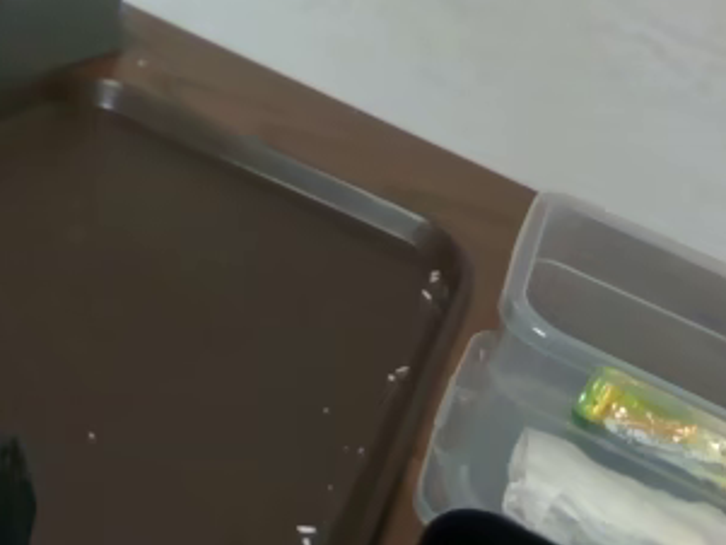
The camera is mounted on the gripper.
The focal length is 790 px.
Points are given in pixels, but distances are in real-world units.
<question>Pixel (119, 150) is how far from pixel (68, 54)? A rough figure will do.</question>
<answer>11 centimetres</answer>
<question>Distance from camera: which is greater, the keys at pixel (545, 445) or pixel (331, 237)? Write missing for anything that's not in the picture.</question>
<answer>missing</answer>
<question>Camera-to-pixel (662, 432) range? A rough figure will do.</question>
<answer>36 centimetres</answer>
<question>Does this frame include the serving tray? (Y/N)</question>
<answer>Y</answer>
